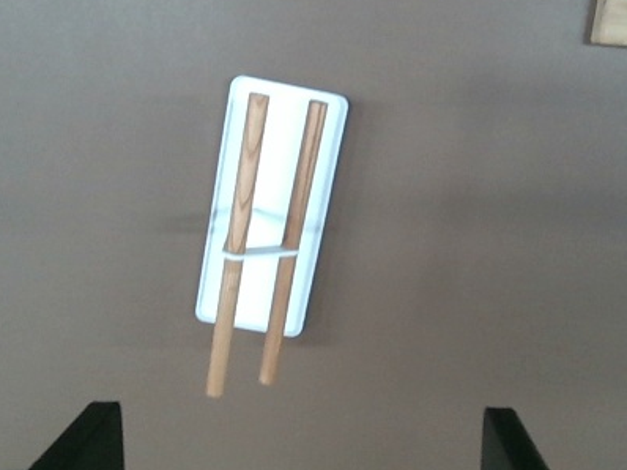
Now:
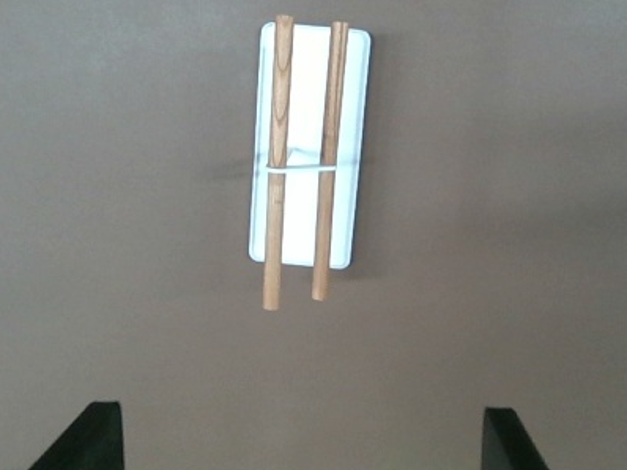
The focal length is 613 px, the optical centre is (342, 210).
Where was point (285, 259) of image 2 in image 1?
[233, 321]
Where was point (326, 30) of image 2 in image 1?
[302, 95]
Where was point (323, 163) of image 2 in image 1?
[285, 246]
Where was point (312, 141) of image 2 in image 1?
[276, 204]
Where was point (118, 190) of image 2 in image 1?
[58, 231]
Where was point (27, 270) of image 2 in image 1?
out of view
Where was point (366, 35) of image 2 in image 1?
[343, 101]
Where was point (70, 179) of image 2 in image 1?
[3, 214]
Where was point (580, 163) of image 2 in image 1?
[548, 253]
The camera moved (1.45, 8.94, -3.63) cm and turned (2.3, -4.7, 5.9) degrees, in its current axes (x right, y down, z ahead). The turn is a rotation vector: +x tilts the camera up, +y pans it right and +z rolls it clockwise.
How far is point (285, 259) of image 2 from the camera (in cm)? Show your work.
In image 1: (233, 321)
Lens distortion: small
With the camera's turn undone = (233, 321) rotated by (-2.3, 4.7, -5.9) degrees = (297, 353)
Parallax in y = 353 - 259 = 94 px
Pixels from centre = 353 - 210 = 143 px
Depth = (focal length * move down - pixels from centre * move ahead) / parallax = (613 * 8.94 - 143 * (-3.63)) / 94 = (5480.22 - (-519.09)) / 94 = 5999.31 / 94 = 63.8 cm
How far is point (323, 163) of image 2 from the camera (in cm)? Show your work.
In image 1: (285, 246)
Lens distortion: small
With the camera's turn undone = (285, 246) rotated by (-2.3, 4.7, -5.9) degrees = (341, 274)
Parallax in y = 274 - 163 = 111 px
Pixels from centre = 274 - 210 = 64 px
Depth = (focal length * move down - pixels from centre * move ahead) / parallax = (613 * 8.94 - 64 * (-3.63)) / 111 = (5480.22 - (-232.32)) / 111 = 5712.54 / 111 = 51.5 cm
